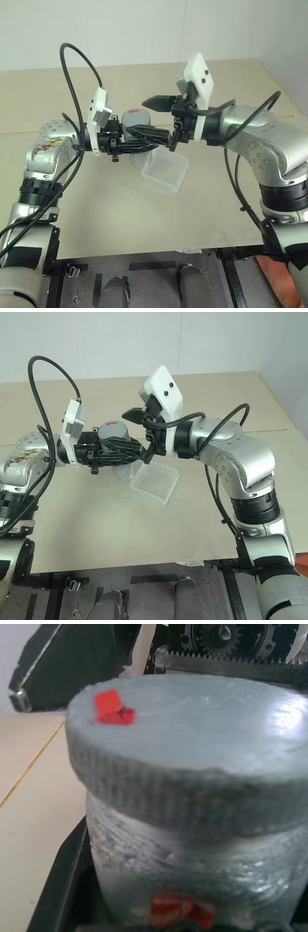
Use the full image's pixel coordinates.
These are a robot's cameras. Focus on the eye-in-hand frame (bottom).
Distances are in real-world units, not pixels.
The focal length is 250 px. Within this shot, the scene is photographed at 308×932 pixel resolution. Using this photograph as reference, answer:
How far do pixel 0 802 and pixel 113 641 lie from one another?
33.4 cm

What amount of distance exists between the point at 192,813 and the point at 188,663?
0.075 meters

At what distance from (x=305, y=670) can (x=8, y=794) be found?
14.82 inches

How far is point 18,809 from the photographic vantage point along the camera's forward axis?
1.082 feet

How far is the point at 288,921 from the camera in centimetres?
6.3

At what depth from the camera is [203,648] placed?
0.101 meters

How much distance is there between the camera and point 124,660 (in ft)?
0.300

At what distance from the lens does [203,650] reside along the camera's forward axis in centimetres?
10.2

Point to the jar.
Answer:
(199, 868)

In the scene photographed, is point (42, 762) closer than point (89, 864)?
No

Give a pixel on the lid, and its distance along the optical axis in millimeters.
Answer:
(204, 746), 54 millimeters

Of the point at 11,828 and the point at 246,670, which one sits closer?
the point at 246,670

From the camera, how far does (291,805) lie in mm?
52

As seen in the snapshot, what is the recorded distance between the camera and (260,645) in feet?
0.321

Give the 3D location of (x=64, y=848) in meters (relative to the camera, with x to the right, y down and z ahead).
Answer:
(-0.024, 0.019, 0.067)

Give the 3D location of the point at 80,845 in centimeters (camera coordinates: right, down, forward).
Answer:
(-2.0, 1.8, 6.8)

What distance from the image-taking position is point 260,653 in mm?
98

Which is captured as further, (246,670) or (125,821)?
(246,670)

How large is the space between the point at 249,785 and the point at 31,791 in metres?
0.371
